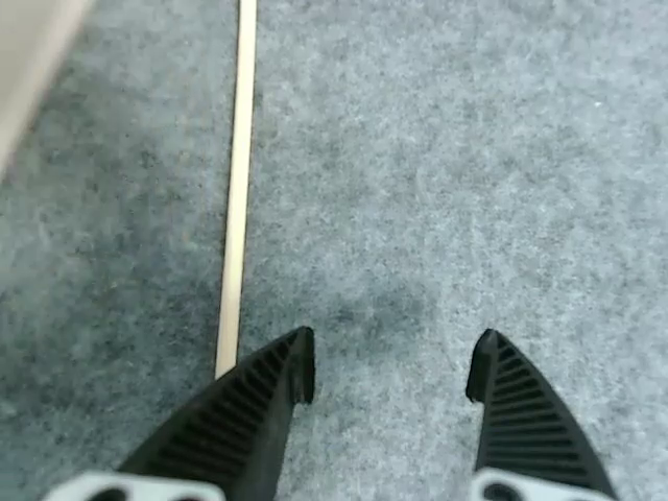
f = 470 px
range to the spot at pixel <614, 170>: 16 cm.
viewer distance to the spot at pixel <566, 31>: 17 cm.
camera depth of the spot at pixel <215, 382>: 10 cm.
spatial distance the spot at pixel <138, 232> to the spot at pixel <614, 170>: 16 cm.
the spot at pixel <640, 265> depth estimate: 15 cm.
line length the spot at pixel <215, 382> to the spot at pixel <566, 31>: 16 cm.
camera depth of the spot at pixel <112, 162>: 15 cm.
